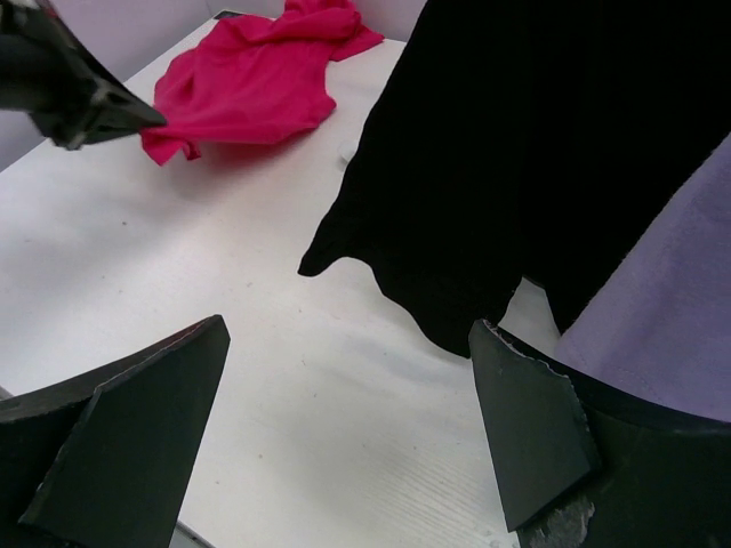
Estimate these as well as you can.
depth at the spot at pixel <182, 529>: 0.340 m
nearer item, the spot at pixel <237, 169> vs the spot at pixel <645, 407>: the spot at pixel <645, 407>
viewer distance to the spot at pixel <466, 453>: 0.350 m
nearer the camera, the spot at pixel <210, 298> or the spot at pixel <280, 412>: the spot at pixel <280, 412>
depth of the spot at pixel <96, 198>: 0.573 m
